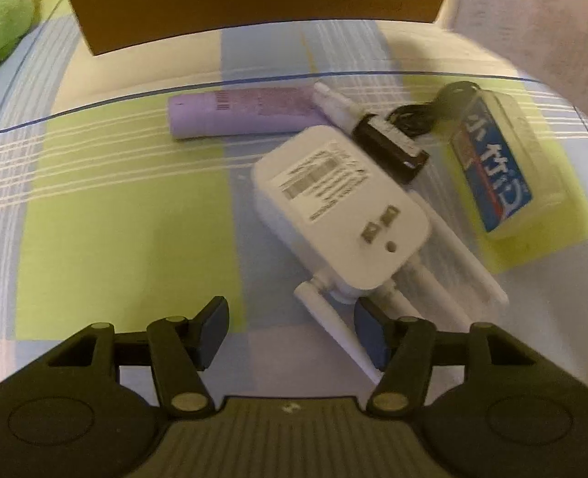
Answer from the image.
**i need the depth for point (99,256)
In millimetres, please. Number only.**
178

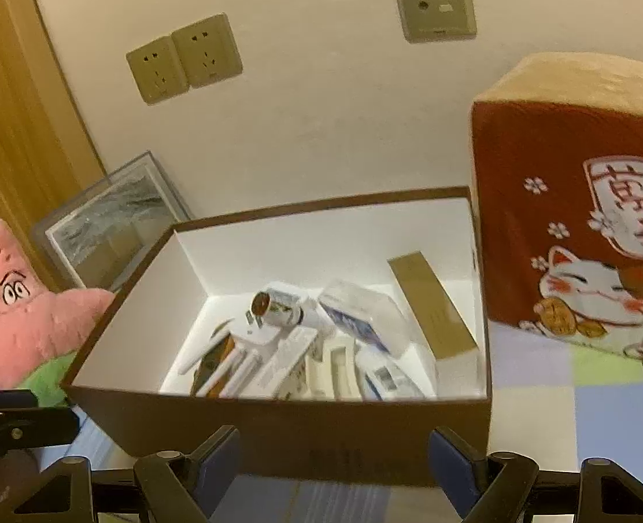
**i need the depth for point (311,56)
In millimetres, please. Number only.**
505

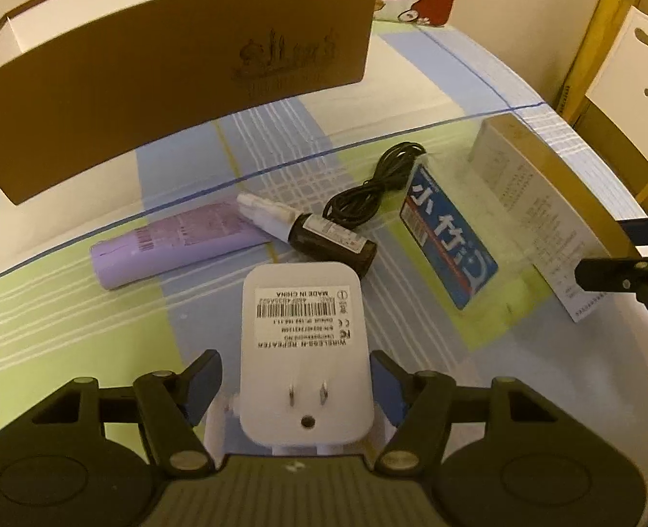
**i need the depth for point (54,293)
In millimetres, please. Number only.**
188

